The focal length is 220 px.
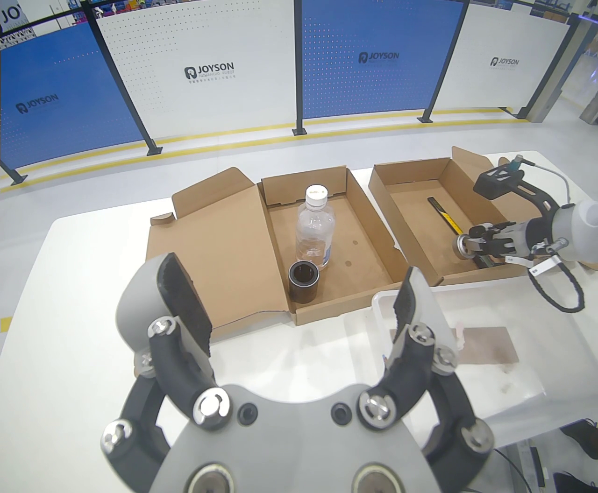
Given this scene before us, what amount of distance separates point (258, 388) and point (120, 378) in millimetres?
228

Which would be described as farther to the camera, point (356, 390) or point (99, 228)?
point (99, 228)

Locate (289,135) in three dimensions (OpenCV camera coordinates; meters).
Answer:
(-0.055, -1.243, 2.269)

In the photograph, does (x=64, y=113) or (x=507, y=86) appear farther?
(x=507, y=86)

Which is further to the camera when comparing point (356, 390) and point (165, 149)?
point (165, 149)

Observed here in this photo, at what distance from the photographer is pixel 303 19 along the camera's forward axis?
1.638 metres

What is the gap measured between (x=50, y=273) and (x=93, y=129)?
92.66 inches

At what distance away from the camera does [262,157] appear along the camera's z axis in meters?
2.096

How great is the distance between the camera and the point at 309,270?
0.376 meters

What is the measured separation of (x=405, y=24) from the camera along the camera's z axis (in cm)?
173.9

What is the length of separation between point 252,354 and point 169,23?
2.365m

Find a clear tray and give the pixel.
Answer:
[509, 303]

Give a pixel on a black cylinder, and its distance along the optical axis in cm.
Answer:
[302, 281], 39.0 cm

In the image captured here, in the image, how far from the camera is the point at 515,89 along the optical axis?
2318mm

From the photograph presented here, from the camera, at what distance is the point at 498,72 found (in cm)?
214.7

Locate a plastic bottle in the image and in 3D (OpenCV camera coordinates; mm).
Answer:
[315,228], at (31, -43, 338)

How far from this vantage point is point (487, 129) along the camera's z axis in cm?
236.8

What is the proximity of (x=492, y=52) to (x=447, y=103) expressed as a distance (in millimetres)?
590

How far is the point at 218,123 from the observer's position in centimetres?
216.5

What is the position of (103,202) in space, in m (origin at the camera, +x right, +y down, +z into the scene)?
(-1.621, -0.457, 1.818)
